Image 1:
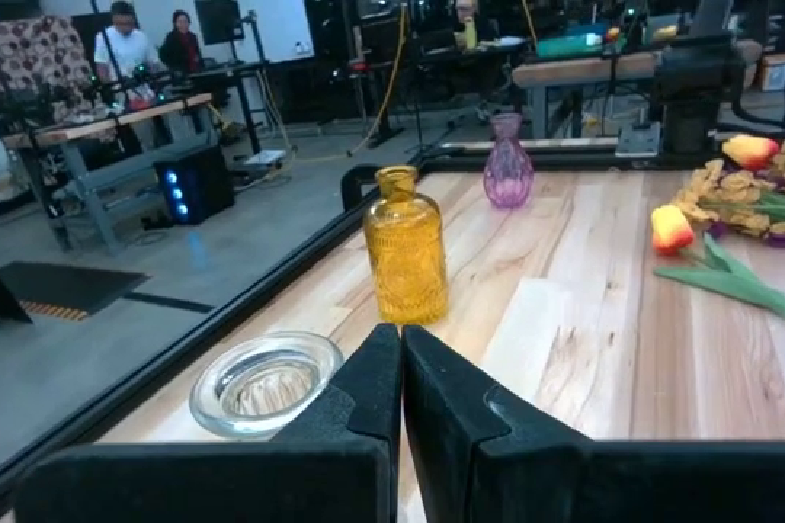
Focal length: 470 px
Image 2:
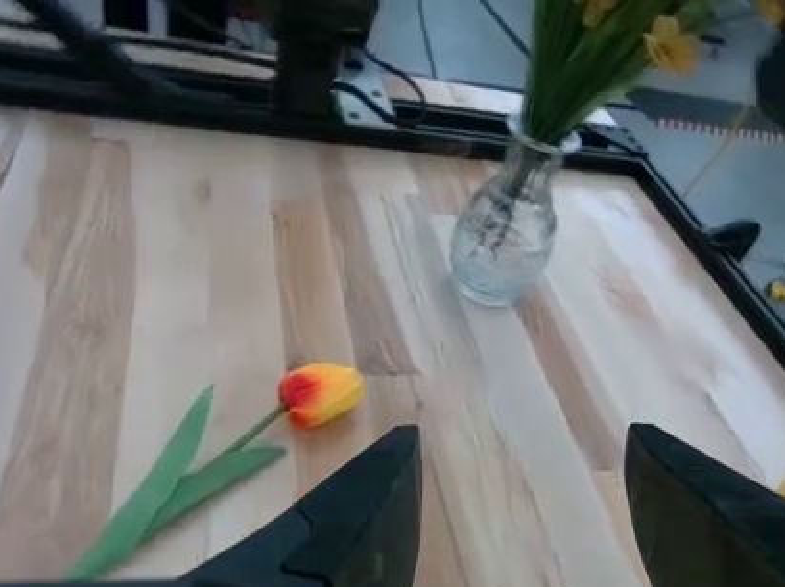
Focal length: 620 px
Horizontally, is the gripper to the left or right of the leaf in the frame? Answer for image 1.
left
